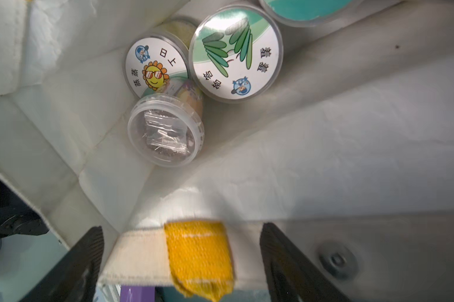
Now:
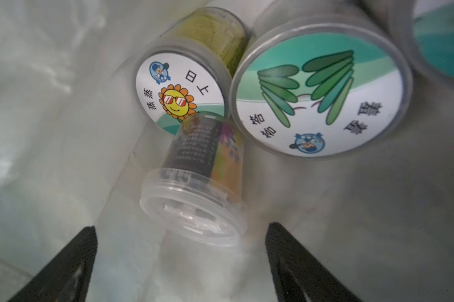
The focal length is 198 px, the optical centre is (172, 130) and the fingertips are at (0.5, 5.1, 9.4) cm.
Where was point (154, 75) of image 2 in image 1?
[138, 57]
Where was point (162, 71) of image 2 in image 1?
[144, 52]
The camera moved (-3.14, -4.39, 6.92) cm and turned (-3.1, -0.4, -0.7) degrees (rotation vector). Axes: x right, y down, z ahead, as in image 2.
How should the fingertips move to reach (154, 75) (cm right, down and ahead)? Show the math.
Match in image 1: (138, 57)
Lens distortion: small, but non-square pixels can throw off triangulation
Depth by eye: about 14.9 cm
Right of the camera: about -1.4 cm
Down from the camera: about -3.8 cm
Offset = (right, down, depth) - fingertips = (-1.4, -3.8, 14.9) - (0.5, 5.1, 9.4) = (-1.9, -8.9, 5.5) cm
Between the fingers? no
